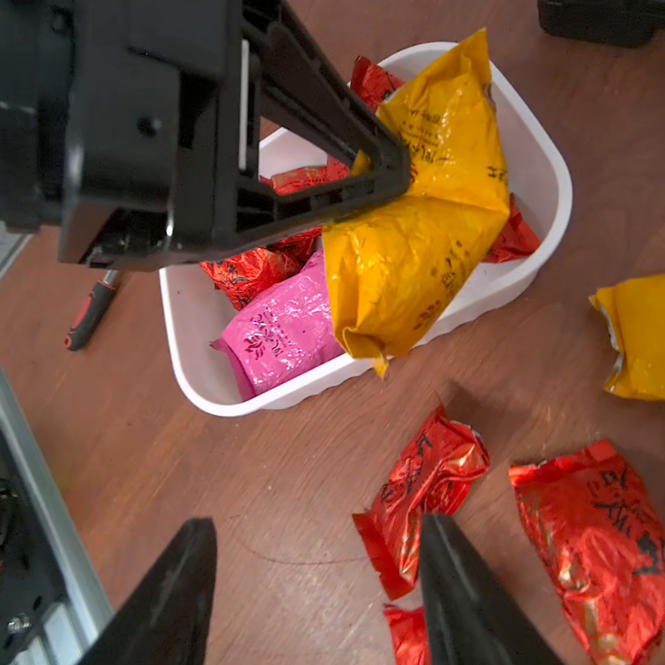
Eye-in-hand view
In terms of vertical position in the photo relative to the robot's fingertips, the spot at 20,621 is further down.
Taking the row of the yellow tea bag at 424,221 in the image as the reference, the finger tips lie below it.
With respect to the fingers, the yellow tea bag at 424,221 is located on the right.
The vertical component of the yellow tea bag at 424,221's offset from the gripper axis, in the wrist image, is 0.047 m up.
